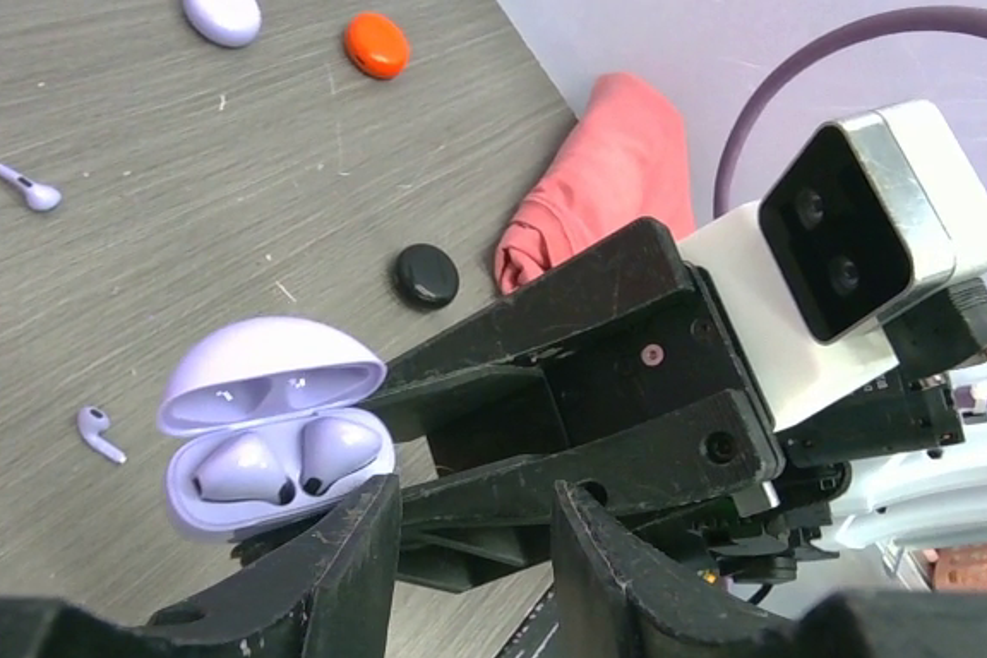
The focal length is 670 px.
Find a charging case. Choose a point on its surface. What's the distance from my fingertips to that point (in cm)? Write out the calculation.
Where the fingertips would meet: at (471, 490), depth ≈ 14.9 cm
Charging case: at (266, 376), depth ≈ 12.7 cm
Forward = object depth - fingertip depth = 12.7 - 14.9 = -2.2 cm
Right of the fingertips ≈ -3.9 cm
Down from the fingertips ≈ -2.4 cm
Distance = √(forward² + right² + down²) = √((-2.2)² + (-3.9)² + (-2.4)²) = 5.1 cm
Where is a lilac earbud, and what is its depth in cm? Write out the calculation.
Pixel: (338, 446)
Edge pixels: (302, 467), (364, 427)
Apparent span = √((364 - 302)² + (467 - 427)²) = 74 px
Real span ≈ 1.6 cm
Depth = focal length · real span / apparent span = 670 · 1.6 / 74 = 14.5 cm
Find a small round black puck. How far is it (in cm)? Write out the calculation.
Pixel: (425, 275)
Edge pixels: (394, 275), (458, 275)
Apparent span = 458 - 394 = 64 px
Real span ≈ 4.6 cm
Depth = focal length · real span / apparent span = 670 · 4.6 / 64 = 48.2 cm
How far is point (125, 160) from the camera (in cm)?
39.3
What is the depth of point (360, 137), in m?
0.495
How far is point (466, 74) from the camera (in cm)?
58.2
